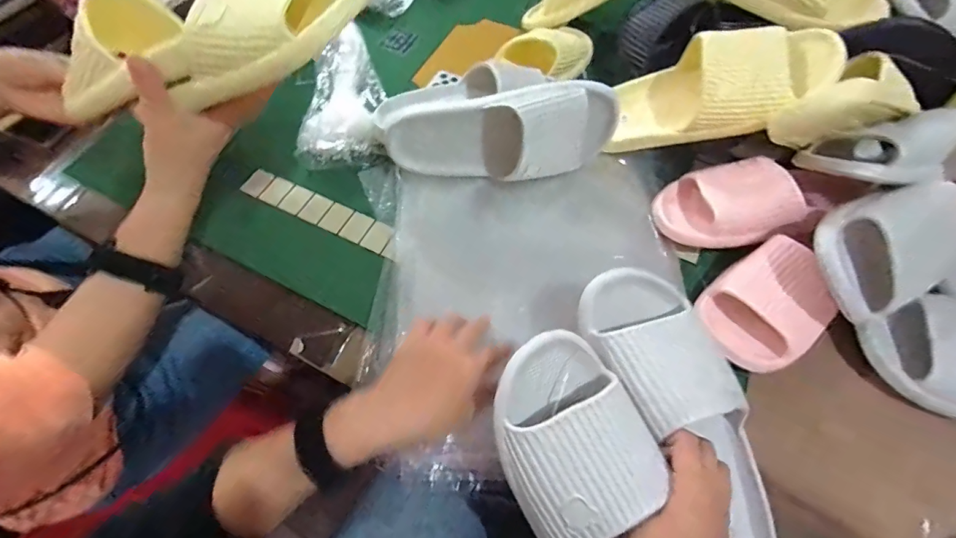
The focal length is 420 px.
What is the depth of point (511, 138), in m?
0.45
